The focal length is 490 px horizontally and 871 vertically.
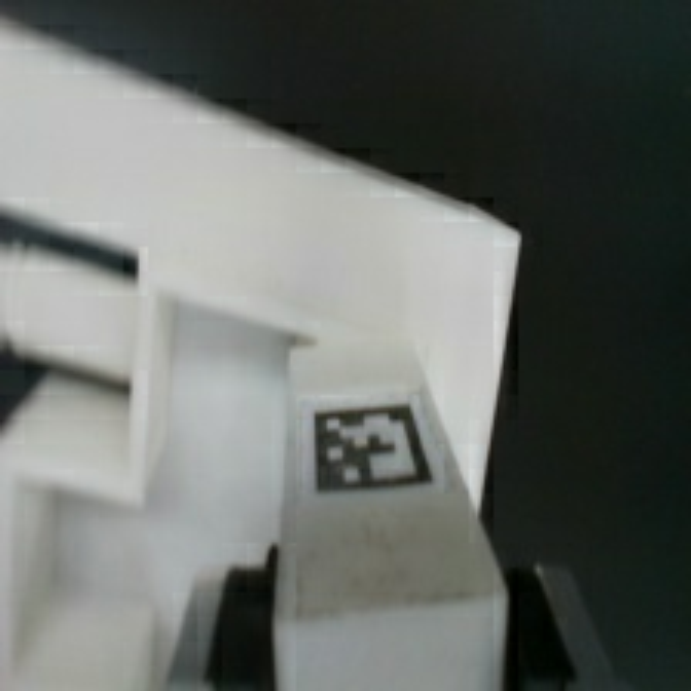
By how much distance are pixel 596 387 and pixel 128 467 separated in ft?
0.48

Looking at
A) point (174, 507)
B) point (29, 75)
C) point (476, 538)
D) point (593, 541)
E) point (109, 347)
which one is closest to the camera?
point (476, 538)

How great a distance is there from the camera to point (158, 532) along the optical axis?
15.4cm

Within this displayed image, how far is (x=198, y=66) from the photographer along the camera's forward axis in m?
0.14

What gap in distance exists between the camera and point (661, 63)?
15.0 cm

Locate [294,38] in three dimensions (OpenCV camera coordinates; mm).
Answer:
(-16, -48, 138)

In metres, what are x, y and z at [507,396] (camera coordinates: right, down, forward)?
(0.052, 0.011, 0.162)

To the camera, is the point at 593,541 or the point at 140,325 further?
the point at 593,541

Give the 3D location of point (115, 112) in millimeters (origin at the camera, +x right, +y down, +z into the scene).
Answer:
(-52, -28, 109)

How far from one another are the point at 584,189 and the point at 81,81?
0.461ft

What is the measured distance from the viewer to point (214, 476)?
153 mm

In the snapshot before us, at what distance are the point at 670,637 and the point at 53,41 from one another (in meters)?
0.23

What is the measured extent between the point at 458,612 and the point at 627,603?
0.15 m

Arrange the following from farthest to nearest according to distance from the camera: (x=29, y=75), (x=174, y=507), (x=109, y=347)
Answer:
1. (x=174, y=507)
2. (x=109, y=347)
3. (x=29, y=75)

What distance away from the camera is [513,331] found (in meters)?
0.16

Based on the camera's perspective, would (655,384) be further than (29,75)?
Yes

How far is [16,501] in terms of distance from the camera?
125 mm

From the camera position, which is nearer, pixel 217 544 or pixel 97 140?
pixel 97 140

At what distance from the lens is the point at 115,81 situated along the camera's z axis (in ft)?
0.35

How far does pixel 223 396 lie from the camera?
149 mm

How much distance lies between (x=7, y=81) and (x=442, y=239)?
0.327 ft

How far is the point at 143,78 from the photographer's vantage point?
13.5 centimetres
